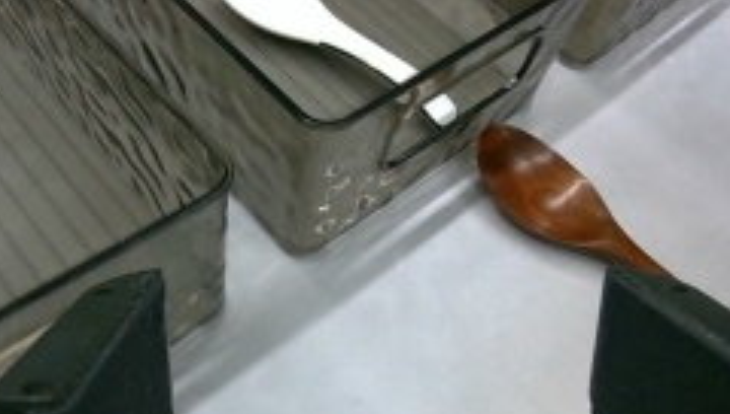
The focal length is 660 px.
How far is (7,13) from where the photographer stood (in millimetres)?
296

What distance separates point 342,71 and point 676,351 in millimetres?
250

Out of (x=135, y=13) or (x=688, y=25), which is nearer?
(x=135, y=13)

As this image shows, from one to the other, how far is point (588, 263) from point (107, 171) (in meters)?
0.200

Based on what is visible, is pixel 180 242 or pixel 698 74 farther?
pixel 698 74

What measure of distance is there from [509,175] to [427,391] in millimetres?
96

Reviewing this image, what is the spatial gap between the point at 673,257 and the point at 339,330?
15.1 centimetres

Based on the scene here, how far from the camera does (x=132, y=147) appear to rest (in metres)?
0.232

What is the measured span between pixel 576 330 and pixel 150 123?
0.175m

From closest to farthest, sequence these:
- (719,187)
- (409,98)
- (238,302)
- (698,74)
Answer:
1. (409,98)
2. (238,302)
3. (719,187)
4. (698,74)

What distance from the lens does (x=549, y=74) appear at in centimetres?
34.0

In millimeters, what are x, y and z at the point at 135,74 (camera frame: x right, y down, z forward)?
(-69, -40, 199)

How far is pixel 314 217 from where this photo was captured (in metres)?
0.233

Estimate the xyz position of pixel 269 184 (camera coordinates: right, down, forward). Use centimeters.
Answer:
(-3.4, -0.8, 23.4)

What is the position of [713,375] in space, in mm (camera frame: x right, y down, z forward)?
(41, 20, 77)

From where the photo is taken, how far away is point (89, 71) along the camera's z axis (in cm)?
22.8

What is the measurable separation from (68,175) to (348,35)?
14.1 cm

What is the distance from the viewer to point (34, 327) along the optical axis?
0.154 m

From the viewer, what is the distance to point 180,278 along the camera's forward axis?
193 mm

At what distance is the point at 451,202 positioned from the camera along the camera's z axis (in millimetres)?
284

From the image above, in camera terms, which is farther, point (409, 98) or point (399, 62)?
point (399, 62)

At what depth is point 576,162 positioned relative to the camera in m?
0.309

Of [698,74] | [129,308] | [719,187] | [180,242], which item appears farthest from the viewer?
[698,74]
